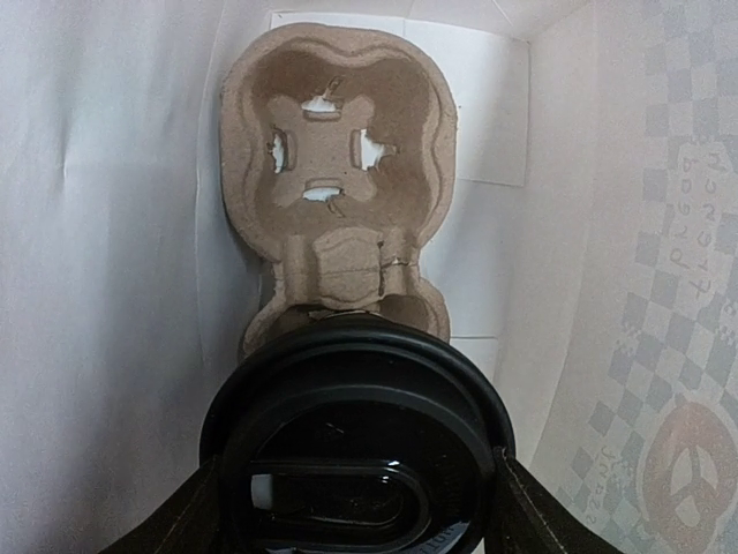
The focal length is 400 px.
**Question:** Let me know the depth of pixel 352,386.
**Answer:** Its depth is about 7.8 centimetres.

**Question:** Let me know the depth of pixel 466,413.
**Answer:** Its depth is about 8.3 centimetres.

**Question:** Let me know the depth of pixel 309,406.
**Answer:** Its depth is about 7.8 centimetres.

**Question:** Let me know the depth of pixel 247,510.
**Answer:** Its depth is about 7.9 centimetres.

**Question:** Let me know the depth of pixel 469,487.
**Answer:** Its depth is about 8.0 centimetres.

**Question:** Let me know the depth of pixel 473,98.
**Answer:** Its depth is about 18.5 centimetres.

